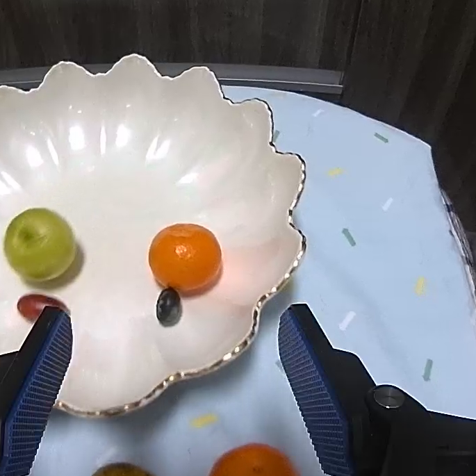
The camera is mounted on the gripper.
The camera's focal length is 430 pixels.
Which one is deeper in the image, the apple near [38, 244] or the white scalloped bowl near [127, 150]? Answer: The white scalloped bowl.
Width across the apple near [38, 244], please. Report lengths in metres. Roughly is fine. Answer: 0.05 metres.
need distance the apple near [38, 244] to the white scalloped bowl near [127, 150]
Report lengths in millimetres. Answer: 123 millimetres.
